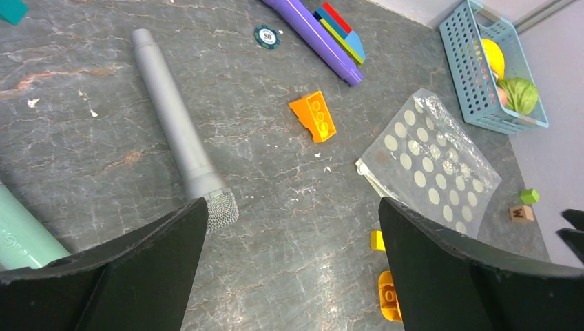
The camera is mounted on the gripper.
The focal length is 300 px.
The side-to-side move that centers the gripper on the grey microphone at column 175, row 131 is 12 cm to the left.
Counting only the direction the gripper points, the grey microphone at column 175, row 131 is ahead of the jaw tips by 14 cm.
